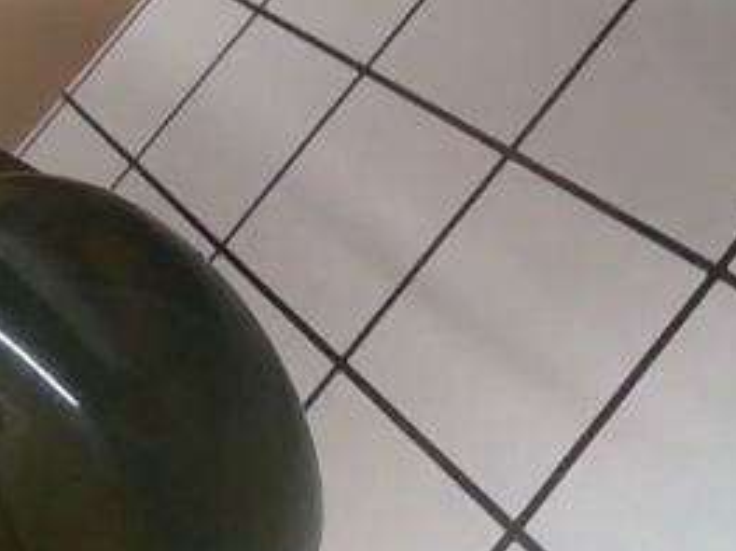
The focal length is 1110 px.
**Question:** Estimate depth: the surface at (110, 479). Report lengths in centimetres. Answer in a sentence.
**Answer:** Seen from the camera, the surface at (110, 479) lies at a depth of 9 centimetres.

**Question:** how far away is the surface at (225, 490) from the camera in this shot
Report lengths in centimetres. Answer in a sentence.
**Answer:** The surface at (225, 490) appears at a camera distance of 9 centimetres.

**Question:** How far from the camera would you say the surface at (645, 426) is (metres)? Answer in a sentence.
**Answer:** Measured from the camera, the surface at (645, 426) is 0.33 metres away.

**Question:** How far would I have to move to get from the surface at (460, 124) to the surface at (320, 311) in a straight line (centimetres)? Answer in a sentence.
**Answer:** The distance of the surface at (460, 124) from the surface at (320, 311) is about 9 centimetres.

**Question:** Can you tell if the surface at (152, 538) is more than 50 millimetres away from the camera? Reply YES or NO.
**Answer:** YES

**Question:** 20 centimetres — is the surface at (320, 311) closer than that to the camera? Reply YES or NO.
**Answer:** NO

